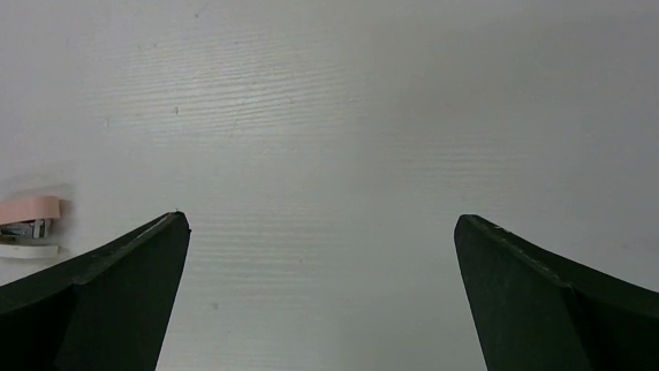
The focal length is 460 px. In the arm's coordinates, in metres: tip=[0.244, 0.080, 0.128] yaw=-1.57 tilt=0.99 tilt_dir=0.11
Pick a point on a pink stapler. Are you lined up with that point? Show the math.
Pink stapler: pixel (10, 225)
Spot straight below the gripper: (358, 220)
Offset right in the image ≈ -0.227 m
Offset up in the image ≈ -0.002 m
Image right, in the arm's axes = (cos(yaw), sin(yaw)) = (cos(-1.57), sin(-1.57)) = (0.001, -1.000)
Image up, in the arm's axes = (-sin(yaw), cos(yaw)) = (1.000, 0.001)
Move = offset right × image right + offset up × image up = -0.227 × (0.001, -1.000) + (-0.002) × (1.000, 0.001) = (-0.002, 0.227) m
New position = tip + move = (0.244, 0.080) + (-0.002, 0.227) = (0.242, 0.307) m
Length of the move = √((-0.002)² + 0.227²) = 0.227 m
Lined up (within 0.02 m)? 0.227 ≥ 0.02, so no
